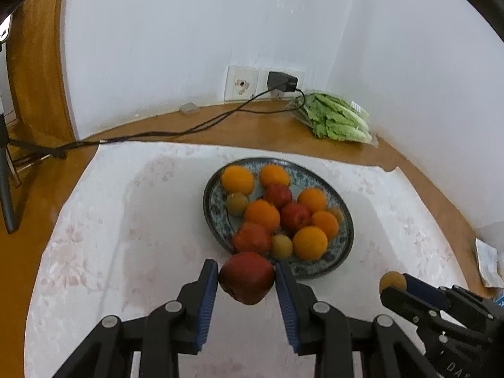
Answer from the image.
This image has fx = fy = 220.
Prompt: If the photo were a map with north at the top, would the biggest orange located at 260,212 be north of the red apple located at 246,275?
Response: yes

Prompt: Suppose the biggest orange located at 260,212 and the red apple were aligned directly in front of the lens, one behind the other. Which would be hidden, the red apple or the biggest orange located at 260,212?
Response: the biggest orange

Prompt: Rejecting the object shown lower in the frame, which of the red apple or the biggest orange located at 260,212 would be chosen?
Response: the biggest orange

Prompt: Is it correct to say that the biggest orange located at 260,212 sits farther from the camera than the red apple?
Response: yes

